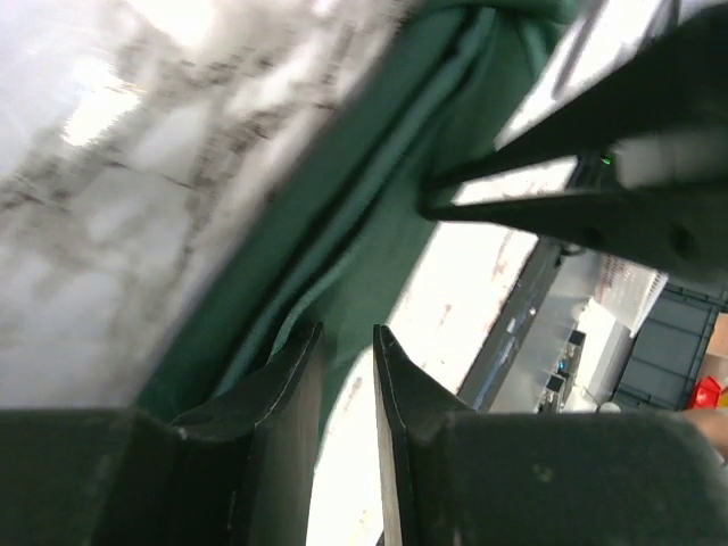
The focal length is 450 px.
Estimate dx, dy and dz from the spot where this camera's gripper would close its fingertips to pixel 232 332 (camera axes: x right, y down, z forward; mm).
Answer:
(-34, -3, -17)

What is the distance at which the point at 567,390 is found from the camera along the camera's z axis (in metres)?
0.978

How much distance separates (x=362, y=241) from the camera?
160 mm

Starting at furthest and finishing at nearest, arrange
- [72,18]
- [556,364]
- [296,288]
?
[556,364]
[296,288]
[72,18]

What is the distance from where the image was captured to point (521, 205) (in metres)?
0.152

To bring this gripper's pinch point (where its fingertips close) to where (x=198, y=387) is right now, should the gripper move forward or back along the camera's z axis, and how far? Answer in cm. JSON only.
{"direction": "back", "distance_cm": 2.1}

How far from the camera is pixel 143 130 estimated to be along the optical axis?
9.6cm

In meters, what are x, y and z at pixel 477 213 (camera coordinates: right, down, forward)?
(0.042, -0.025, 0.168)

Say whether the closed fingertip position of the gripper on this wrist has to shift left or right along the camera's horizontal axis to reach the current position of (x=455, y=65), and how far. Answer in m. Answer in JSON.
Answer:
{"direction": "right", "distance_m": 0.039}

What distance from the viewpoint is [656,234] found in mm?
108

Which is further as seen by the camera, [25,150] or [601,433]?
[25,150]

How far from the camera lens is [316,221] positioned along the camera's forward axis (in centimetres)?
14.4

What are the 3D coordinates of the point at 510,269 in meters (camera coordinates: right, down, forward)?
(0.122, -0.008, 0.381)

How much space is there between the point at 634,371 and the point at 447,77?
2521mm

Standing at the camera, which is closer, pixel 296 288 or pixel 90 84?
pixel 90 84

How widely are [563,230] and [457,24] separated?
86 mm

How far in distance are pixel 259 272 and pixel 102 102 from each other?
0.060 metres

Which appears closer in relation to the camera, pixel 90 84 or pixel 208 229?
pixel 90 84

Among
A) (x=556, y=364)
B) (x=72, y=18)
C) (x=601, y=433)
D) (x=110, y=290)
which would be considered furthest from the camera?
(x=556, y=364)

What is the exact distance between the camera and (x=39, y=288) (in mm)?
89

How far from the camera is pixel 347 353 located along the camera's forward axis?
0.609 feet

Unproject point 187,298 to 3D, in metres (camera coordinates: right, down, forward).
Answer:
(-0.049, 0.005, 0.120)

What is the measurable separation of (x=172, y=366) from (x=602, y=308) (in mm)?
1101

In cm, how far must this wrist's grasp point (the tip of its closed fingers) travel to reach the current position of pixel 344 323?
2.6

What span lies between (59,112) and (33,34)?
1.3 centimetres

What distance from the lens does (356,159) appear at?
149 millimetres

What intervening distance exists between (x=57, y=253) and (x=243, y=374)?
6.3cm
